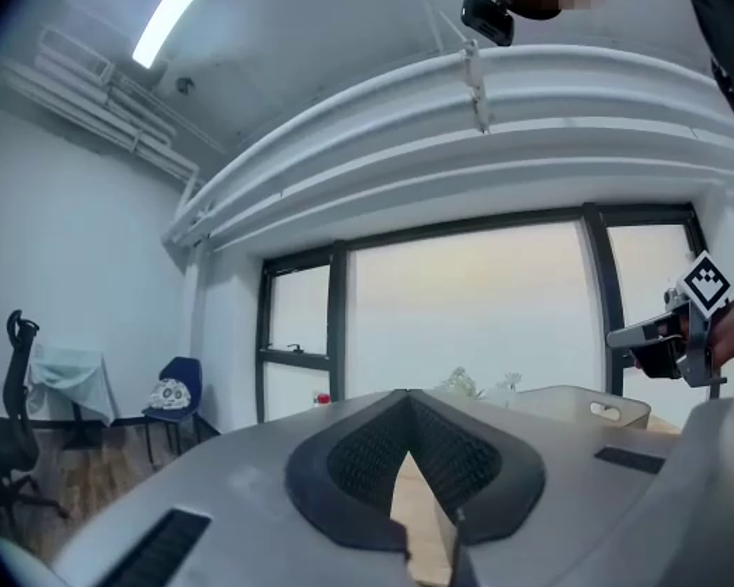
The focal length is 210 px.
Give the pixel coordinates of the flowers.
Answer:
(462, 382)

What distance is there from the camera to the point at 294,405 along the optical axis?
1.612 meters

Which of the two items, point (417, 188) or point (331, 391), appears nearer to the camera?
point (417, 188)

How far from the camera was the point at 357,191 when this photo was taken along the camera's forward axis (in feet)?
4.031

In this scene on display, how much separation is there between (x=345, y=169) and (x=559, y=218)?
50.61 inches

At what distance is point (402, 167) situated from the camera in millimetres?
1070

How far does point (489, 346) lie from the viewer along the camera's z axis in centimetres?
102.5

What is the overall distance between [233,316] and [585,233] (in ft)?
8.402

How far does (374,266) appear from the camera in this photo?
146.3 cm

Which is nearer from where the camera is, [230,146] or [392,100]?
[392,100]

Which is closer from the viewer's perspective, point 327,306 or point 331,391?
point 331,391

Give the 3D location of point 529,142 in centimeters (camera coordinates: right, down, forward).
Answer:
(78.3, -76.2, 72.3)

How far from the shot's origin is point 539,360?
877 mm

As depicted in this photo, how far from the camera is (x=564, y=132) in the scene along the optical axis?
1.933ft

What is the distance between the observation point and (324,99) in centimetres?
148.8

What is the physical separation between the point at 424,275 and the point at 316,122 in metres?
0.998

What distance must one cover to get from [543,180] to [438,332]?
0.978 meters

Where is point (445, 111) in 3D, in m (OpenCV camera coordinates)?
(0.299, -0.758, 0.671)
